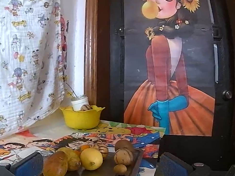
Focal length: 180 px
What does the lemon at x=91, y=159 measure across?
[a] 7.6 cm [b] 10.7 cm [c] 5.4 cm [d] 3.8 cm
[c] 5.4 cm
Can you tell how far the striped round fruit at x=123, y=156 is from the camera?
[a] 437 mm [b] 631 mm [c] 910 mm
[a] 437 mm
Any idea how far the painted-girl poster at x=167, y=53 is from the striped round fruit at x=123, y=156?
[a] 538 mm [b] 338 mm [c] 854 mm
[c] 854 mm
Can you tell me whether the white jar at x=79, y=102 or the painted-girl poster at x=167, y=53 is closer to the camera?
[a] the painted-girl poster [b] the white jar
[b] the white jar
